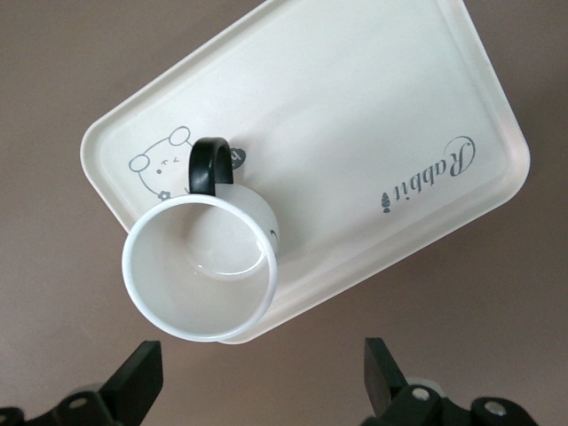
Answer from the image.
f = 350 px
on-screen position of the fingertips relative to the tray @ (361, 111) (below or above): below
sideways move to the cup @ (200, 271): 6 centimetres left
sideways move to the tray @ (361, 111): 7 centimetres right
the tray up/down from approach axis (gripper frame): 13 centimetres up
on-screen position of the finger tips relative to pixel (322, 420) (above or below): above
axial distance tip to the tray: 11 centimetres
